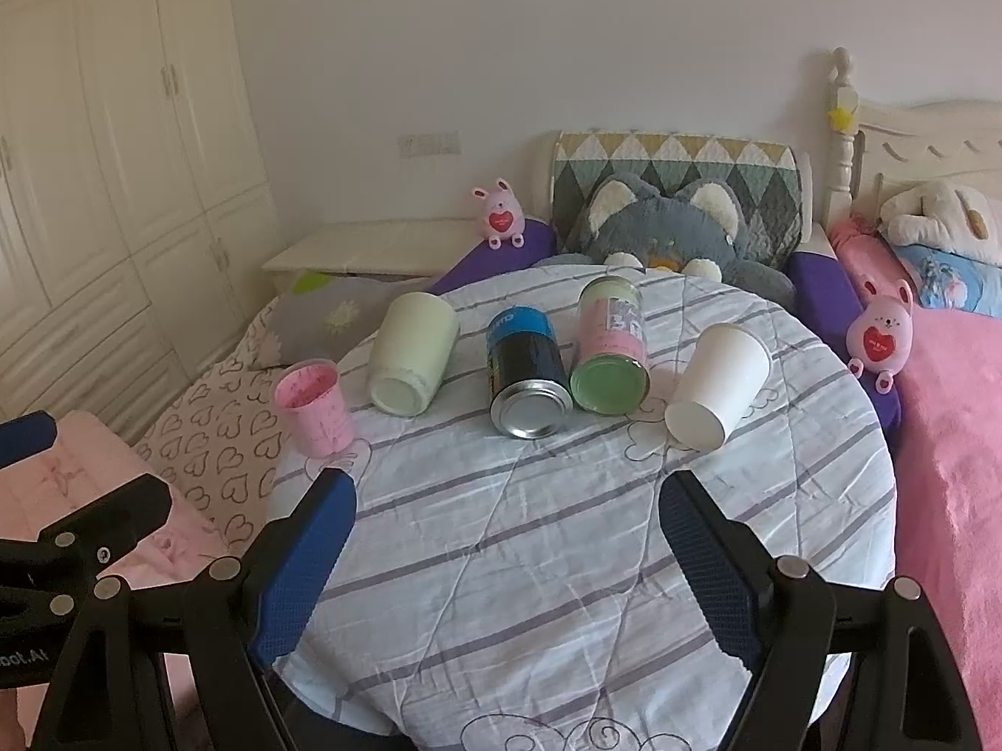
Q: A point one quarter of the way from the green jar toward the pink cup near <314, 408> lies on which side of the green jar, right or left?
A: left
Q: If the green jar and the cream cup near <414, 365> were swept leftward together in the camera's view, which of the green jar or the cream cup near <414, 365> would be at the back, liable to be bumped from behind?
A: the green jar
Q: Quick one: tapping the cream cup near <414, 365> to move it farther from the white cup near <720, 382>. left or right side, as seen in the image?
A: right
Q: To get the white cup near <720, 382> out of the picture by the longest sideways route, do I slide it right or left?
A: left
